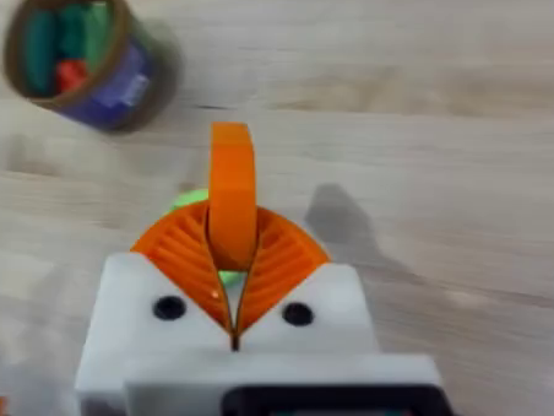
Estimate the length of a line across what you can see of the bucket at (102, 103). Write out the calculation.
Real size: about 15.1 cm
Opposite edges: (13, 18), (155, 75)
Size in the image = sqrt((155 - 13)^2 + (75 - 18)^2) = 153 px
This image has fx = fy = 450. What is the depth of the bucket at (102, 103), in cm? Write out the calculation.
Depth = focal length * real size / size in the image = 450 * 15.1 / 153 = 44.4 cm
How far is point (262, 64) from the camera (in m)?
0.439
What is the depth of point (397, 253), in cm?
35.2
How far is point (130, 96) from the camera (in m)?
0.441
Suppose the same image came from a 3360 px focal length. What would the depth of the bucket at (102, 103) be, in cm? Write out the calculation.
Depth = focal length * real size / size in the image = 3360 * 15.1 / 153 = 331.6 cm
